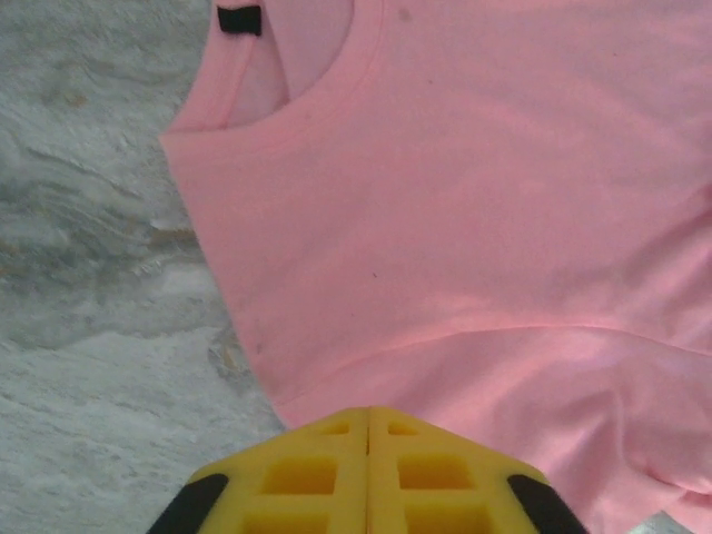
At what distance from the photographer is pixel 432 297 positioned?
0.663 feet

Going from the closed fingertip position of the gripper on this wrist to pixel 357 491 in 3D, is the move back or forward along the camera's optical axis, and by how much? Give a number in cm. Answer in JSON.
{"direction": "back", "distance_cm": 3.4}

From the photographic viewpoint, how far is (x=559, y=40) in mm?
229

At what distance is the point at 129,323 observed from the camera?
0.192 meters

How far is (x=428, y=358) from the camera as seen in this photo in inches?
7.76

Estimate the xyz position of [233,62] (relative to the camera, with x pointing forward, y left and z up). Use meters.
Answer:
(0.215, 0.064, 0.102)

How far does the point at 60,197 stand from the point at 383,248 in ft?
0.494

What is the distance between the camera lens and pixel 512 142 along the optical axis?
8.54 inches

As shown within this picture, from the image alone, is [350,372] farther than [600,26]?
No

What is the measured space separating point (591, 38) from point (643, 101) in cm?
4.4

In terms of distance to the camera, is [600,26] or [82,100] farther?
[600,26]

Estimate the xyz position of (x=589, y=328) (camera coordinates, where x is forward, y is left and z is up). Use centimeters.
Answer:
(20.4, -10.7, -2.9)

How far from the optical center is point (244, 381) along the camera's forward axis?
191 mm

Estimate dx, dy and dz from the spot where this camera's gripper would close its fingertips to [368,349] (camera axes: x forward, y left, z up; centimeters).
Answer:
(10.3, -0.2, -0.2)

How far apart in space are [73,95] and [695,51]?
1.056ft

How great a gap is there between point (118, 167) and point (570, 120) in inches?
8.78

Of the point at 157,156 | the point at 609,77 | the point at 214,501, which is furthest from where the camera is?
the point at 609,77

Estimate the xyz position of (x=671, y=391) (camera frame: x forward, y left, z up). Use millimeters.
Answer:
(201, -145, -58)

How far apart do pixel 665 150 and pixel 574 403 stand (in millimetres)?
138

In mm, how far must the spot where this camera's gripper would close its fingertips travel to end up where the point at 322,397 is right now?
102

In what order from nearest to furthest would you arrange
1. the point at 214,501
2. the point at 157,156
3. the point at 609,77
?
the point at 214,501, the point at 157,156, the point at 609,77

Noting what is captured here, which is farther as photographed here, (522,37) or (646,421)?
(522,37)

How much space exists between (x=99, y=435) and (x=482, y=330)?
0.567 feet

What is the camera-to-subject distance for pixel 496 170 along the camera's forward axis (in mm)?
214

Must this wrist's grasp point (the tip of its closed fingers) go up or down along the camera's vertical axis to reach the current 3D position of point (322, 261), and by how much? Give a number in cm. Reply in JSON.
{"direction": "up", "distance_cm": 3.8}

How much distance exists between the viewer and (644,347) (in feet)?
0.670

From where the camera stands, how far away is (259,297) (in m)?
0.197
